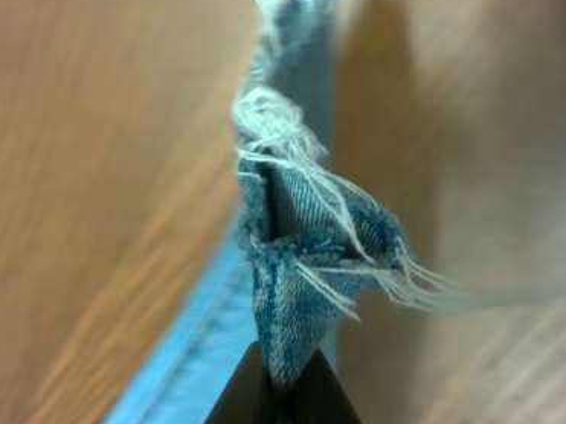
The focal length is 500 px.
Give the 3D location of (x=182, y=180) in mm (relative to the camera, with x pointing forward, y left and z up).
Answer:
(239, 49, 15)

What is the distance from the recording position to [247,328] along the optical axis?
25.4 centimetres

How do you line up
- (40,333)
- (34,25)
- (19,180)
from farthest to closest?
(40,333)
(19,180)
(34,25)

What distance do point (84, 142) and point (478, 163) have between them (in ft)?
0.61

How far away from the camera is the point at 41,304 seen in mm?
292

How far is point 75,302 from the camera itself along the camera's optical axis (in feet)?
0.93

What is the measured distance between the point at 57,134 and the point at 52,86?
0.081 feet

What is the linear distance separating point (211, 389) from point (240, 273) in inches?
2.89

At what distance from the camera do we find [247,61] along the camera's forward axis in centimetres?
21.1

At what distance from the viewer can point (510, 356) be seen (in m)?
0.22

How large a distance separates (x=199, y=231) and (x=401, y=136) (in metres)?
0.11

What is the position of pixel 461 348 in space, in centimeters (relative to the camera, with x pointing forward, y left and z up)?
(22.4, -8.0, -6.1)

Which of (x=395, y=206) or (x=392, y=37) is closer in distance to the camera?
(x=392, y=37)

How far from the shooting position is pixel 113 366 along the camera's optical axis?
29.0cm

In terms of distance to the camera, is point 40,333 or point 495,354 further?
point 40,333

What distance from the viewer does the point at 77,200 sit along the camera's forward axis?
0.857ft

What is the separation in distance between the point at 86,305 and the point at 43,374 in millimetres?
66

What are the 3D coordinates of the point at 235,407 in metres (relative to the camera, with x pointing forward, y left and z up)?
(0.068, 0.006, -0.026)

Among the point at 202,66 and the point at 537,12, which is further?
the point at 202,66

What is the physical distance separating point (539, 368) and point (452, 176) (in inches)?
3.67

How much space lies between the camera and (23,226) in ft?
0.91

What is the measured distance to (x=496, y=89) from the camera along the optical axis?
0.19 m

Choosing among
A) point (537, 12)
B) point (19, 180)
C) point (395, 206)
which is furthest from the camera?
point (19, 180)
